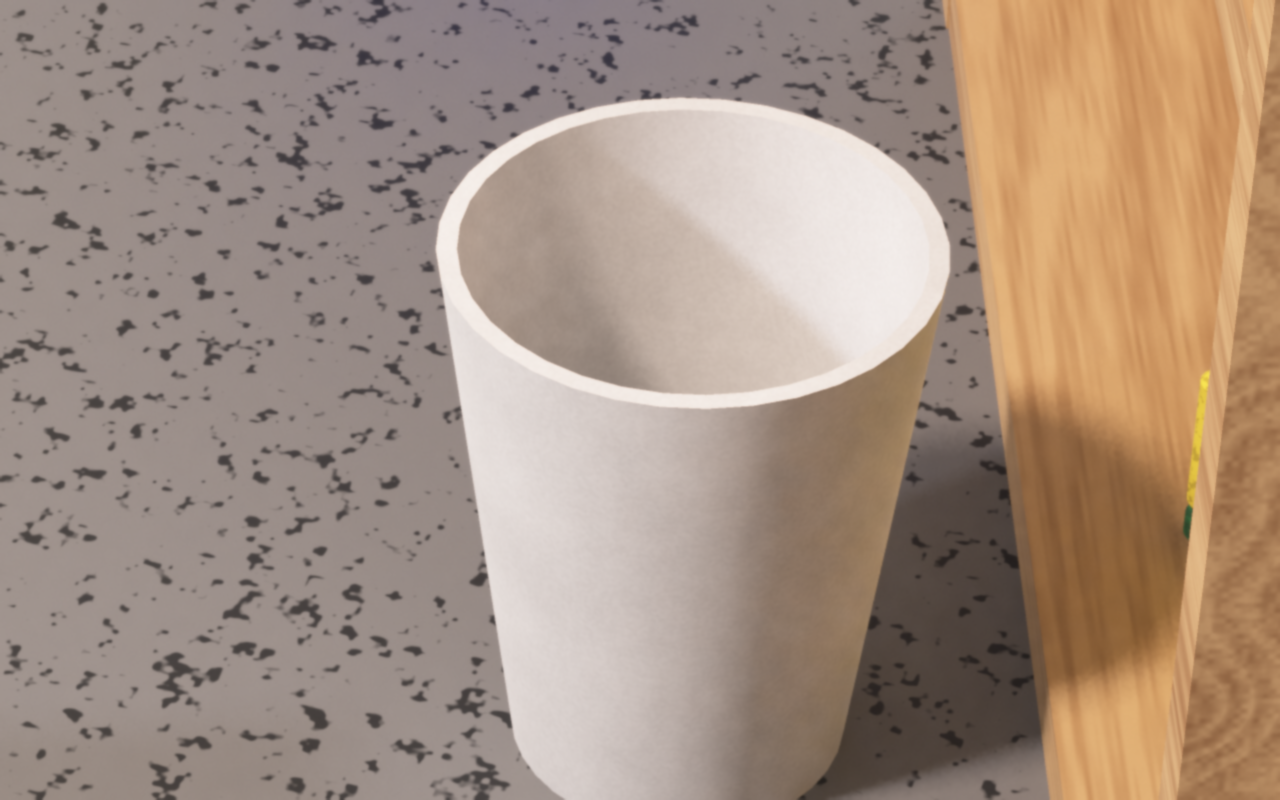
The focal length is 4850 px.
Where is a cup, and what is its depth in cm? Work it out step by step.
Pixel: (686, 510)
Opposite edges: (468, 449), (908, 449)
Span in the image = 908 − 468 = 440 px
Actual span ≈ 6.6 cm
Depth = focal length × actual span ÷ span in the image = 4850 × 6.6 ÷ 440 = 72.8 cm
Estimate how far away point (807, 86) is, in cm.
91.4
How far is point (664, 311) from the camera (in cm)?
76.4
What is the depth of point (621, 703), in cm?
73.7
